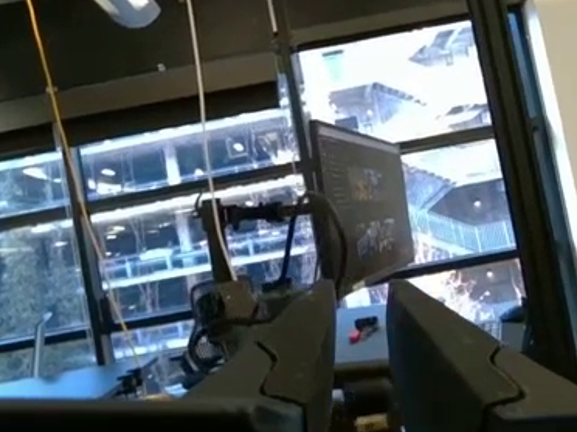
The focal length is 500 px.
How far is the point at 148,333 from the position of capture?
11.427 feet

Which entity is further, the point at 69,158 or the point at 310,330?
the point at 69,158

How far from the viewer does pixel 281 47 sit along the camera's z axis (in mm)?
3368

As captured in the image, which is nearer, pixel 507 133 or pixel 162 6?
pixel 507 133

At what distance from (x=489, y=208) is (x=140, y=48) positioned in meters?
2.583

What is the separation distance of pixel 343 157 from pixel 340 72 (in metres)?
2.483

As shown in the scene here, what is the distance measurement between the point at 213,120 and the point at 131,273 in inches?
47.20

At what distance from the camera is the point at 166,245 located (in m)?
3.492

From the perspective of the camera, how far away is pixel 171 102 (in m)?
3.453

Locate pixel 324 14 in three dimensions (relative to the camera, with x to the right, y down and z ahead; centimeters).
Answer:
(24.8, -135.5, 335.4)

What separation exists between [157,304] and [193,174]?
928 millimetres

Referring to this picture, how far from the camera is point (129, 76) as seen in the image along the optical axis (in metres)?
3.402

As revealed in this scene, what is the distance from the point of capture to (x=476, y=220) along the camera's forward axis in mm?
3346

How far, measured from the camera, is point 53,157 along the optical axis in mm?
3528

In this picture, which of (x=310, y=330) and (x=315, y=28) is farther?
(x=315, y=28)

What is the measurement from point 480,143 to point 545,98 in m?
0.483

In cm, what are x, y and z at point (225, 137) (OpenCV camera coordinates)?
(-42.3, -53.8, 344.1)

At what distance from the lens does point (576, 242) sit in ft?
10.334

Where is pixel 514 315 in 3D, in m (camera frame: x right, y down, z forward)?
(0.612, 0.269, 1.329)

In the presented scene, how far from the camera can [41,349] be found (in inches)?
121.19

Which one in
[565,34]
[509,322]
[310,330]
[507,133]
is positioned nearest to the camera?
[310,330]

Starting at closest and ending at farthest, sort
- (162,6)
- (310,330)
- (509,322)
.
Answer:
(310,330) < (509,322) < (162,6)

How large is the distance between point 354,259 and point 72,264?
116.10 inches
